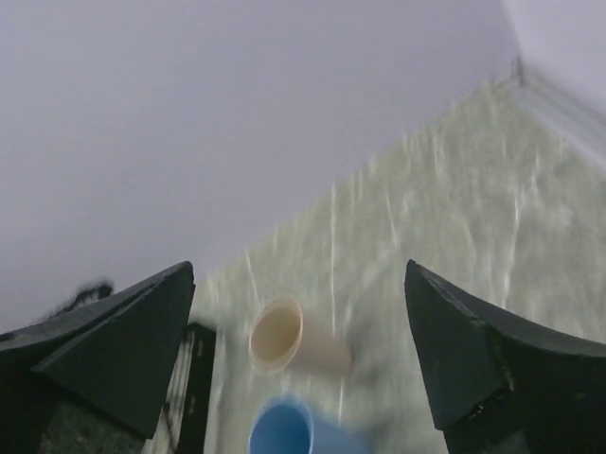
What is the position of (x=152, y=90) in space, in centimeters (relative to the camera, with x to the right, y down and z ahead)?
(-24.0, -20.6, 56.3)

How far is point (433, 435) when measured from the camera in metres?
0.39

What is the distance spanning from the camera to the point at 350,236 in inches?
23.78

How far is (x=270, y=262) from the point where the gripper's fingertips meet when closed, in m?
0.55

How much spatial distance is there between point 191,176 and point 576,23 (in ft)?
1.97

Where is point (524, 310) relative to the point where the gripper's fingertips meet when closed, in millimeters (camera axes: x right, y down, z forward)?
(236, 74, 249)

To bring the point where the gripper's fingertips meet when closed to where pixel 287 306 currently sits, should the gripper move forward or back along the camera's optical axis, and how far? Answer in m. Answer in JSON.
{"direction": "forward", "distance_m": 0.317}

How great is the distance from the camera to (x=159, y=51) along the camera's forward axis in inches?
20.74

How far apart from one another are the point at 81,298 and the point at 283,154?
22.24 inches

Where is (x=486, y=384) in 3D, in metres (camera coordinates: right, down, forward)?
(0.037, 0.034, 0.078)

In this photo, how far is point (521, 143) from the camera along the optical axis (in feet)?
1.64

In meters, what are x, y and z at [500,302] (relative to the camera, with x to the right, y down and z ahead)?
(0.215, 0.087, 0.416)

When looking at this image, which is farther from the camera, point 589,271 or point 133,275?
point 133,275

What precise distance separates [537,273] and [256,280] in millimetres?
458

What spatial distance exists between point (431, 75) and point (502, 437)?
2.125 ft

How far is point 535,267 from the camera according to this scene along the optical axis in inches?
16.23

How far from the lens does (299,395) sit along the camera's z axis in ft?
1.69

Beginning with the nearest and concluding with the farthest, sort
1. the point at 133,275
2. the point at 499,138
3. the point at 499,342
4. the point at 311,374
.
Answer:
1. the point at 499,342
2. the point at 311,374
3. the point at 499,138
4. the point at 133,275

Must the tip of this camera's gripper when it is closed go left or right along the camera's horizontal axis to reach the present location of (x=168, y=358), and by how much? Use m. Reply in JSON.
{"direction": "left", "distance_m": 0.042}

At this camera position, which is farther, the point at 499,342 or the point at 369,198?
the point at 369,198

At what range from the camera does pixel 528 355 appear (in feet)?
0.20

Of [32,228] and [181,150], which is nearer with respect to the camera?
[181,150]

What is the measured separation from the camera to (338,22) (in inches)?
21.33

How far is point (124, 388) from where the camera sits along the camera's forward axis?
9.5 centimetres

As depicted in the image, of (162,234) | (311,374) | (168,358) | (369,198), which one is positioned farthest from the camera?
(162,234)

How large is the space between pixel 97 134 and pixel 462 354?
2.157 feet

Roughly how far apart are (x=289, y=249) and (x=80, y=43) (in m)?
0.44
